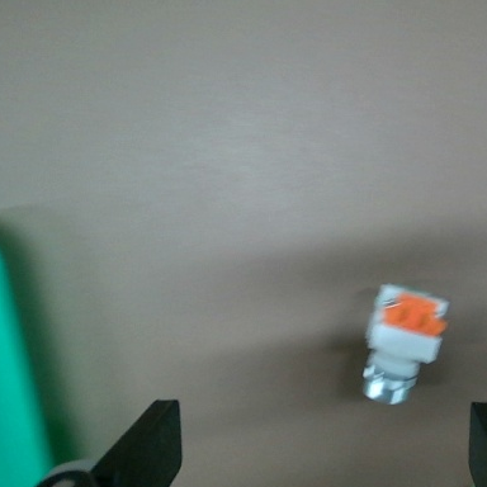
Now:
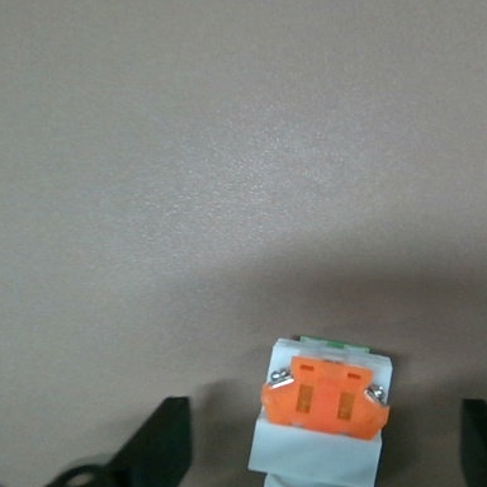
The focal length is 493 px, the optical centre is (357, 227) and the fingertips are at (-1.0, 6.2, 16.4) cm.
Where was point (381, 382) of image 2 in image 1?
[441, 310]
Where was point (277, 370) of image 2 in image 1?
[388, 299]
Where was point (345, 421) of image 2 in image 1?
[423, 327]
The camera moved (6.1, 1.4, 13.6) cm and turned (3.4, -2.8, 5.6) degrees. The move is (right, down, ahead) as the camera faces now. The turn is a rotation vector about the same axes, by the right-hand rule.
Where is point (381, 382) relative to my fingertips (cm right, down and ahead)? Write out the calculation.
Match in image 1: (441, 310)
Lens distortion: small
With the camera's turn undone = (441, 310) rotated by (-3.4, 2.8, -5.6) degrees = (476, 331)
Shift in x = 476 - 381 = 95 px
Pixels from centre = 476 - 357 = 119 px
Depth = (focal length * move right - pixels from centre * move ahead) / shift = (493 * 6.1 - 119 * 13.6) / 95 = (3007.3 - 1618.4) / 95 = 1388.9 / 95 = 14.6 cm
Right of the camera = (x - centre x) * depth / focal length = (381 - 357) * 14.6 / 493 = 0.7 cm
Down from the camera = (y - centre y) * depth / focal length = (382 - 227) * 14.6 / 493 = 4.6 cm
From the fingertips = (right, down, depth) - fingertips = (0.7, 4.6, 14.6) - (-1.0, 6.2, 16.4) = (1.7, -1.6, -1.8) cm
Between the fingers? maybe
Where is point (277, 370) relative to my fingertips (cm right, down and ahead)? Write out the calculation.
Match in image 1: (388, 299)
Lens distortion: small
With the camera's turn undone = (388, 299) rotated by (-3.4, 2.8, -5.6) degrees = (421, 325)
Shift in x = 421 - 277 = 144 px
Pixels from centre = 421 - 357 = 64 px
Depth = (focal length * move right - pixels from centre * move ahead) / shift = (493 * 6.1 - 64 * 13.6) / 144 = (3007.3 - 870.4) / 144 = 2136.9 / 144 = 14.8 cm
Right of the camera = (x - centre x) * depth / focal length = (277 - 357) * 14.8 / 493 = -2.4 cm
Down from the camera = (y - centre y) * depth / focal length = (370 - 227) * 14.8 / 493 = 4.3 cm
From the fingertips = (right, down, depth) - fingertips = (-2.4, 4.3, 14.8) - (-1.0, 6.2, 16.4) = (-1.4, -1.9, -1.6) cm
Between the fingers? no
